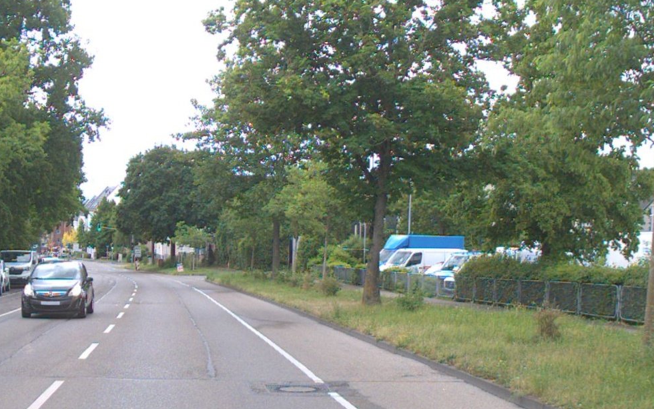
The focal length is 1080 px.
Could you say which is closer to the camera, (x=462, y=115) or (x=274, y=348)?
(x=274, y=348)

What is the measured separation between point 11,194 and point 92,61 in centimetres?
1437

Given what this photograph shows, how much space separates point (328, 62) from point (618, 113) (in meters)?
16.9

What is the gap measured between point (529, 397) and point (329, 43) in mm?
17333

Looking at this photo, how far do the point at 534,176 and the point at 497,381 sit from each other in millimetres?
22340

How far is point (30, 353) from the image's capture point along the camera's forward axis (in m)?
16.9

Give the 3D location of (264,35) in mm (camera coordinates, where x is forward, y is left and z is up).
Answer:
(28520, 1648, 4223)

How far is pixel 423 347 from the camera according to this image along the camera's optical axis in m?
17.5

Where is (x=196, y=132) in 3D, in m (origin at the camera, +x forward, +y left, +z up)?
(59.24, 7.19, 3.81)

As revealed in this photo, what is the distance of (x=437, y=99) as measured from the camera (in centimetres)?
2711

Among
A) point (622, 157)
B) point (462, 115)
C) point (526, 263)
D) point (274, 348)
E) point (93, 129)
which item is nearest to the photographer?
point (274, 348)

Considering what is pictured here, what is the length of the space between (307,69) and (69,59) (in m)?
43.4

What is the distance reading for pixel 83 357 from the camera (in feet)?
54.1

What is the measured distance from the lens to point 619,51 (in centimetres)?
1312

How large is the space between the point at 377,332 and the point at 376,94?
9.50 meters

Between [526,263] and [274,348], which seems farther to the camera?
[526,263]

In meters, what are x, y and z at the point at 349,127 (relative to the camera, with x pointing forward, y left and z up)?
(28.34, -0.57, 1.91)

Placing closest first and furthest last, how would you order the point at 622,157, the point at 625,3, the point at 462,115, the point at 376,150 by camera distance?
the point at 625,3
the point at 462,115
the point at 376,150
the point at 622,157

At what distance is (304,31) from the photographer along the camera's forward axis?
32126 mm

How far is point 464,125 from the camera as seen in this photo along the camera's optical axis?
2865 centimetres

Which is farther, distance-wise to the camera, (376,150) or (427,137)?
(376,150)

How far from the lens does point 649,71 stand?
14755 mm

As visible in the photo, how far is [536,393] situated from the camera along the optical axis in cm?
1222
